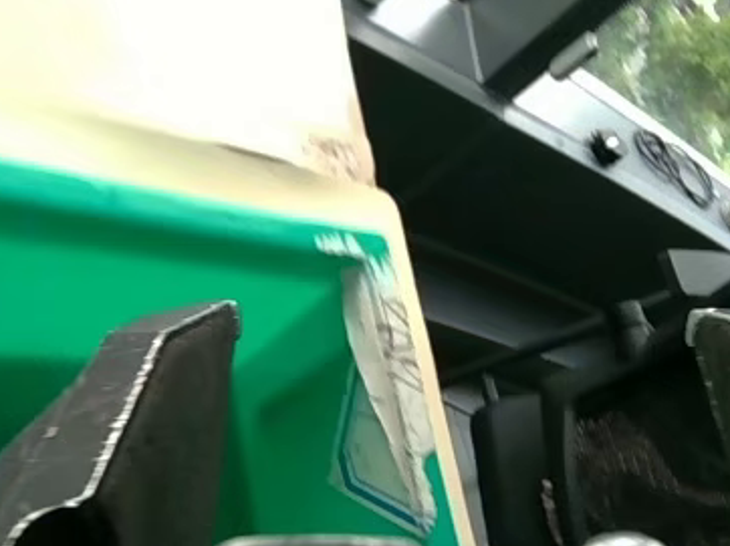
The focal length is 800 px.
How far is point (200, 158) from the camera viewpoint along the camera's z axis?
0.327 m

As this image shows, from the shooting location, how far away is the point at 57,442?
65 millimetres

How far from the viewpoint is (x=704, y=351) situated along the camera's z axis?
101 mm

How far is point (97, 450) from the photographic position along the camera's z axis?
0.063m

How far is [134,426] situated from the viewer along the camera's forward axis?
0.067 m

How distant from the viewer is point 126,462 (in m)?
0.064

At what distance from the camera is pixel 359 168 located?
0.391 meters

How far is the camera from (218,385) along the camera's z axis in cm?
9.6
